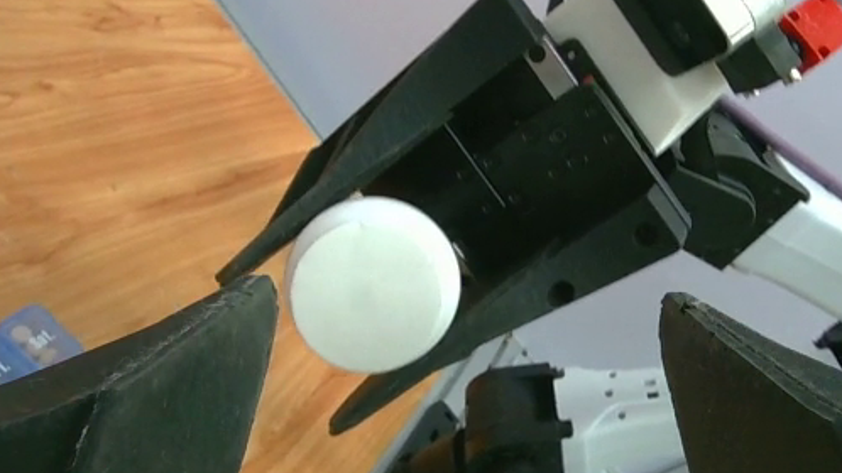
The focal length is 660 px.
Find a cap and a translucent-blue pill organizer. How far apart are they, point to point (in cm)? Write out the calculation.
Cap: pixel (374, 282), depth ≈ 16.4 cm
Translucent-blue pill organizer: pixel (0, 355), depth ≈ 32.3 cm
Gap across the image ≈ 21.5 cm
Depth gap = 32.3 − 16.4 = 15.9 cm
Distance = √(gap across the image² + depth gap²) = √(21.5² + 15.9²) = 26.7 cm
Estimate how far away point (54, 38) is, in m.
0.497
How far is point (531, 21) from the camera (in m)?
0.199
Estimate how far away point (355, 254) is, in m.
0.164
